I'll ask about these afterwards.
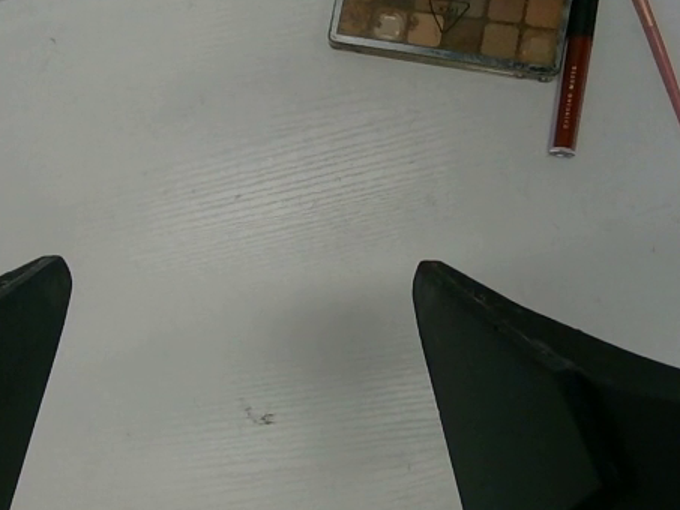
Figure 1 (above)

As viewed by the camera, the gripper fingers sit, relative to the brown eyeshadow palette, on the left.
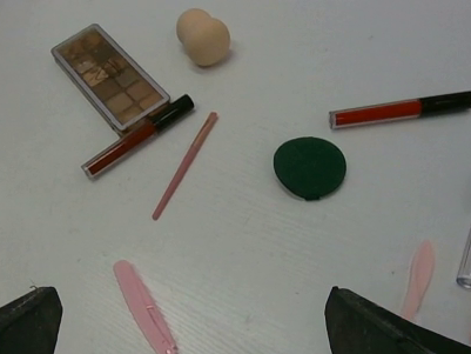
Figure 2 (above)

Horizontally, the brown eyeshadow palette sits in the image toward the left.
